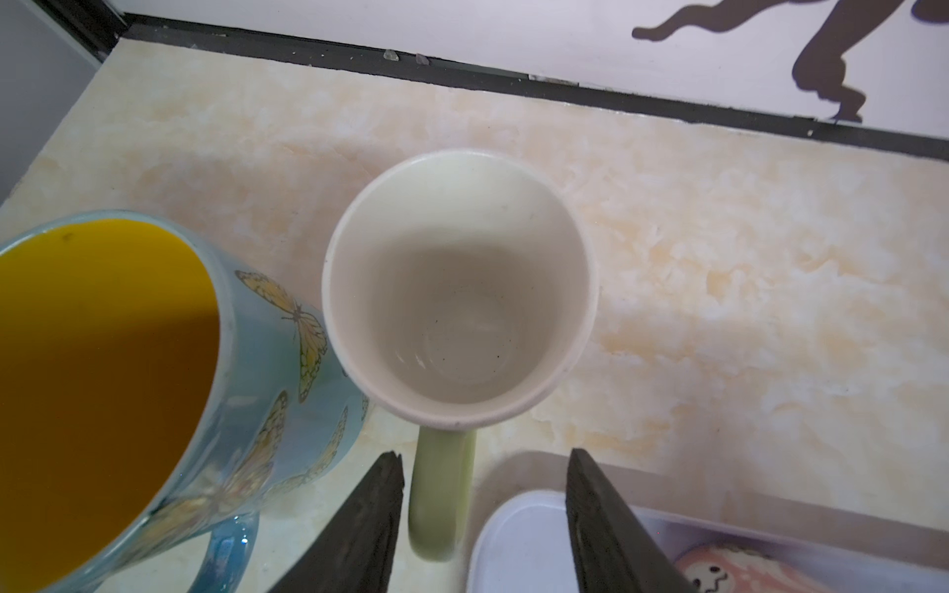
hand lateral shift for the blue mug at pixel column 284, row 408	left: 5.6 cm
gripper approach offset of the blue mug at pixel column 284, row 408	0.8 cm
